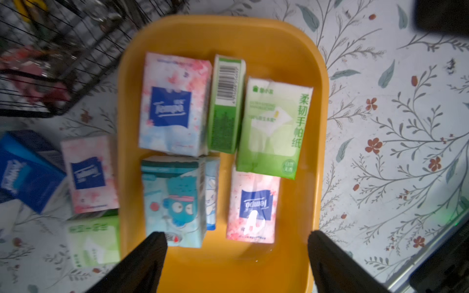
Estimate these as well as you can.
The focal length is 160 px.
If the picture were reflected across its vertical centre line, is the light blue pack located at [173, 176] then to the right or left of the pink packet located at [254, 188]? right
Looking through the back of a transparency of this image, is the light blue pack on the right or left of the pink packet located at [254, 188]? right
